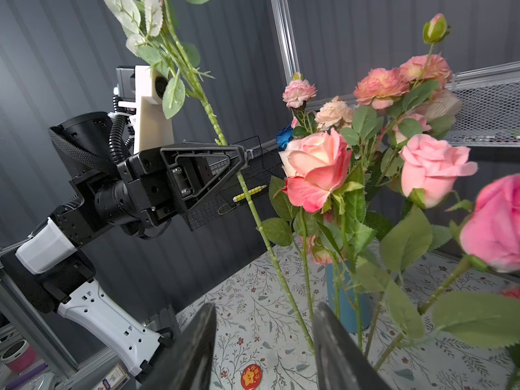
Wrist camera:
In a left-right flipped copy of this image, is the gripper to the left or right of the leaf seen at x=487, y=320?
right

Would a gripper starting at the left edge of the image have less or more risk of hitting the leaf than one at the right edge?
less

